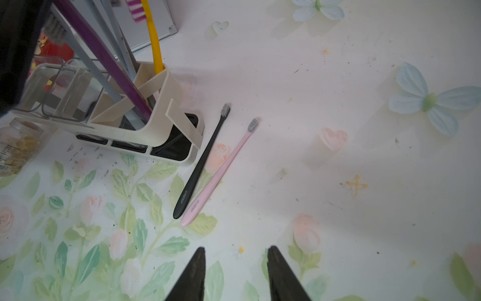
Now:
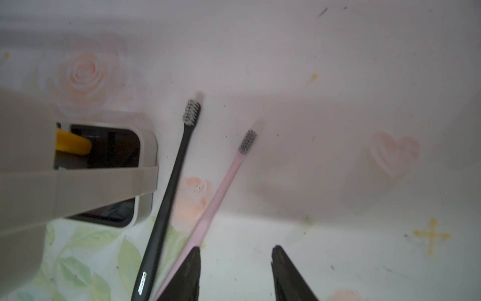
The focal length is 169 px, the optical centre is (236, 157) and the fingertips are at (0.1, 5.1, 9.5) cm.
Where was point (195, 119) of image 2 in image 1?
[227, 113]
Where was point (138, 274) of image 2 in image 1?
[182, 192]
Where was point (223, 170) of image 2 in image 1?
[238, 140]
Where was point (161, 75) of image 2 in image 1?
[212, 93]
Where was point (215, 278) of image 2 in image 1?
[226, 201]
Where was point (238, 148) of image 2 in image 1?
[247, 128]
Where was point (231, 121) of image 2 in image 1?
[245, 116]
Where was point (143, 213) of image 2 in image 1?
[191, 157]
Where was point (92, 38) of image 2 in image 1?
[180, 76]
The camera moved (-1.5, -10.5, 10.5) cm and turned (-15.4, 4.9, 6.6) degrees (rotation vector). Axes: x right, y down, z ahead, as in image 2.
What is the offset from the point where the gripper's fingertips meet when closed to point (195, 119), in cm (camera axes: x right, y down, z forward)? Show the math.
Same point in image 1: (227, 113)
Lens distortion: small, but non-square pixels can throw off triangulation
Estimated depth ~ 15.2 cm
Right of the camera ~ -3.7 cm
Down from the camera ~ -3.2 cm
Offset = (right, down, depth) - fingertips = (-3.7, -3.2, 15.2) - (0.1, 5.1, 9.5) = (-3.8, -8.3, 5.7) cm
Between the fingers? no
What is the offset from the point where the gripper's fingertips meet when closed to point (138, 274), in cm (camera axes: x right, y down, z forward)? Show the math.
Same point in image 1: (182, 192)
Lens distortion: small
With the camera's turn undone = (182, 192) rotated by (15.4, -4.9, -6.6) degrees = (169, 153)
Disparity in y = 153 - 274 = -121 px
Pixels from centre = 153 - 157 = -4 px
Depth = (focal length * move down - pixels from centre * move ahead) / disparity = (169 * (-10.5) - (-4) * 10.5) / (-121) = (-1774.5 - (-42)) / (-121) = -1732.5 / (-121) = 14.3 cm
Right of the camera ~ -8.3 cm
Down from the camera ~ 9.2 cm
Offset = (right, down, depth) - fingertips = (-8.3, 9.2, 14.3) - (0.1, 5.1, 9.5) = (-8.4, 4.1, 4.8) cm
Between the fingers? no
